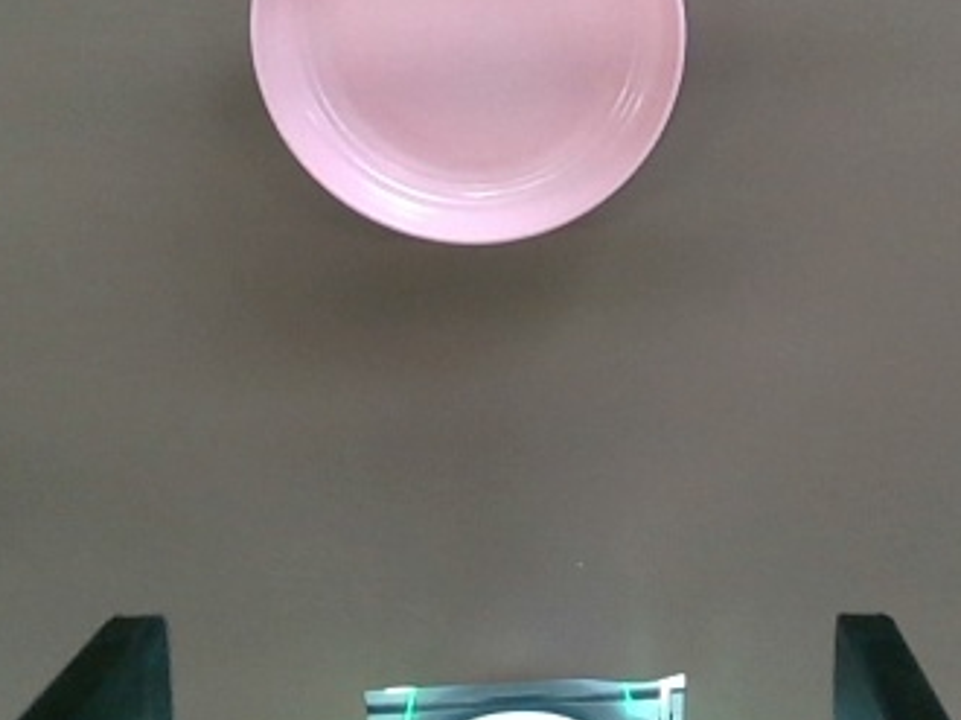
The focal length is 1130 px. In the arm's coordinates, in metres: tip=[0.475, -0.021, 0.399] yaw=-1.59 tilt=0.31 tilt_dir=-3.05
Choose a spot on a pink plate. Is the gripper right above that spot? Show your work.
Pink plate: at (467, 10)
Spot straight below the gripper: (522, 21)
Offset right in the image ~ -0.025 m
Offset up in the image ~ 0.006 m
Image right, in the arm's axes = (cos(yaw), sin(yaw)) = (cos(-1.59), sin(-1.59)) = (-0.019, -1.000)
Image up, in the arm's axes = (-sin(yaw), cos(yaw)) = (1.000, -0.019)
Move = offset right * image right + offset up * image up = -0.025 * (-0.019, -1.000) + 0.006 * (1.000, -0.019) = (0.006, 0.025) m
New position = tip + move = (0.475, -0.021) + (0.006, 0.025) = (0.481, 0.004) m
Length of the move = sqrt(0.006**2 + 0.025**2) = 0.026 m
Lined up (within 0.02 m)? 0.026 >= 0.02, so no
